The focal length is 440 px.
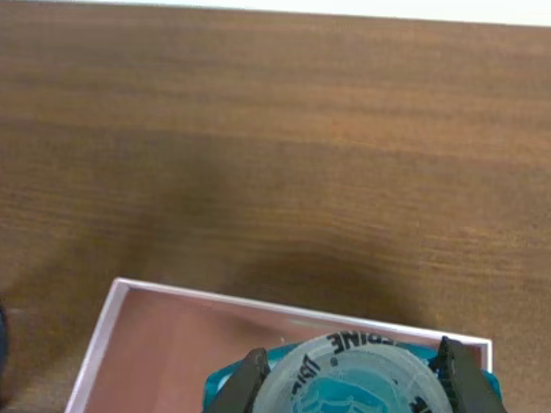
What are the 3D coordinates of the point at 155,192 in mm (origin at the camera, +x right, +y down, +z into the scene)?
(-96, -12, 375)

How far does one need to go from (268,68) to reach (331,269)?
20.2cm

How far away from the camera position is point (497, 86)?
1.184 ft

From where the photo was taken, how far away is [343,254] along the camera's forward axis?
12.68 inches

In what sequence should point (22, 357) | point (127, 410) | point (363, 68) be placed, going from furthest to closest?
point (363, 68)
point (22, 357)
point (127, 410)

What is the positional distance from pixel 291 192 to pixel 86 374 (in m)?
0.188

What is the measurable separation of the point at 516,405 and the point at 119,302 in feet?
0.800

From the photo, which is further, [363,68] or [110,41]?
[110,41]

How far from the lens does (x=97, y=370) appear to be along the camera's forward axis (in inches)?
9.13

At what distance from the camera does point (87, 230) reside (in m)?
0.370

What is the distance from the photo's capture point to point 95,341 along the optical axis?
0.232 meters

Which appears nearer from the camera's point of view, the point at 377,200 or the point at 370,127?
the point at 377,200

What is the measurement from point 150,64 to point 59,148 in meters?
0.113

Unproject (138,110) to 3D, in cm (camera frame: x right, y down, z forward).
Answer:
(-12.2, -8.7, 41.5)

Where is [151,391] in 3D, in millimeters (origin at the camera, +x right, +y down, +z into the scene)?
(-79, 121, 297)

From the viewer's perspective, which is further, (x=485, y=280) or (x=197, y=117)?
(x=197, y=117)

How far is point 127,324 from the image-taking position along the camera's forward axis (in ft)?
0.815

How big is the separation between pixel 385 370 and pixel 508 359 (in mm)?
251

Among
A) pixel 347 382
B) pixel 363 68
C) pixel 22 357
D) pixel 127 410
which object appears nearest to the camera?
pixel 347 382

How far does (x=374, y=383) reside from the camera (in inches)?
2.71

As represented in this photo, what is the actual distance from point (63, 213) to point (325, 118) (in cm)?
23.0

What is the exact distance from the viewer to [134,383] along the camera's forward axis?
0.269m

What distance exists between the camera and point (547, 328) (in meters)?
0.273
